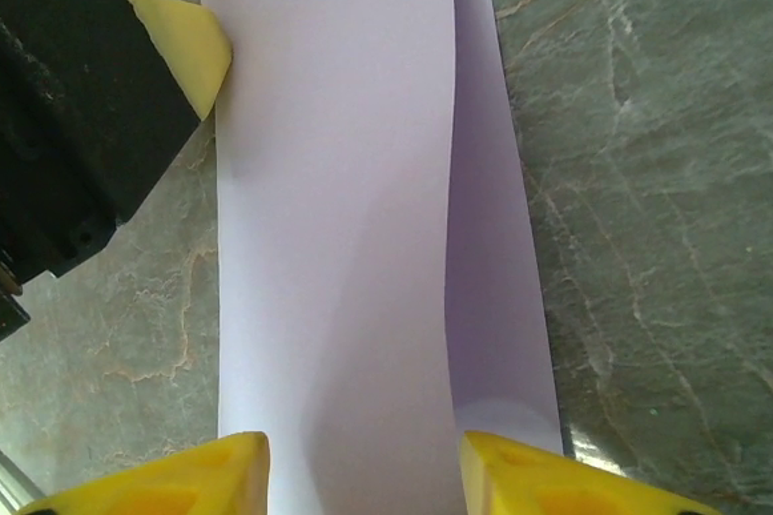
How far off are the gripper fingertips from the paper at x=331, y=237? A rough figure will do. 7 cm
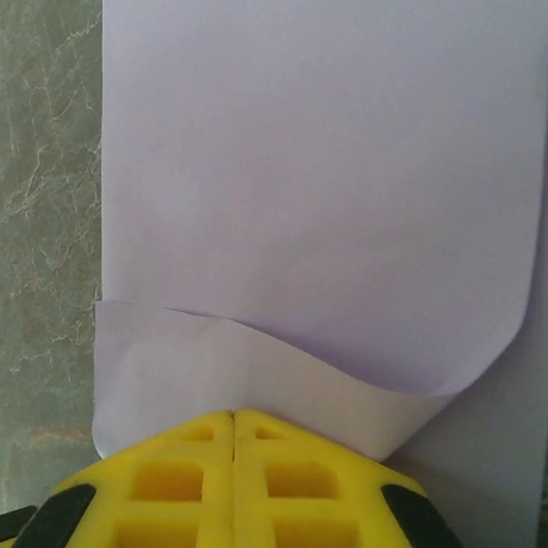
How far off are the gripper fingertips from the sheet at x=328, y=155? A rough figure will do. 6 cm
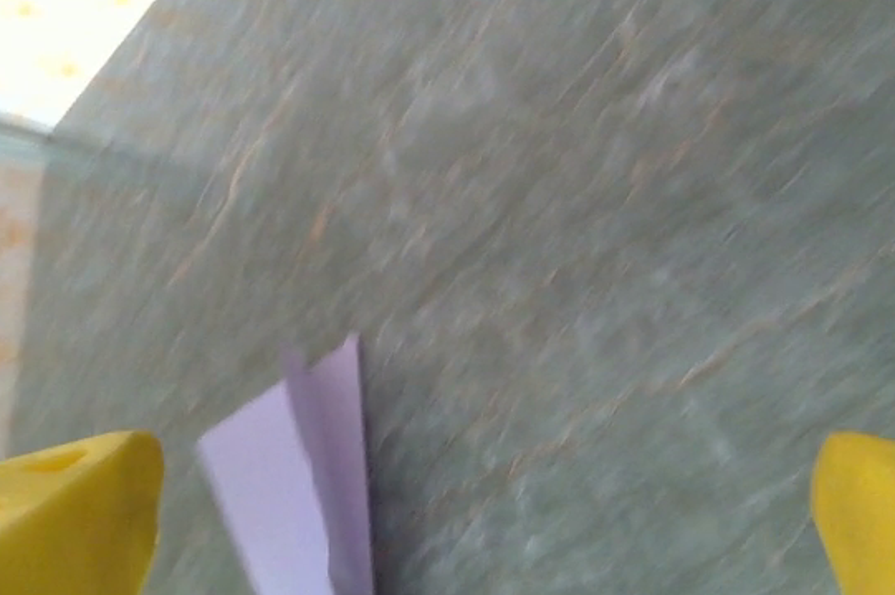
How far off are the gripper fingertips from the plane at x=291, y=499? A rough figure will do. 25 cm
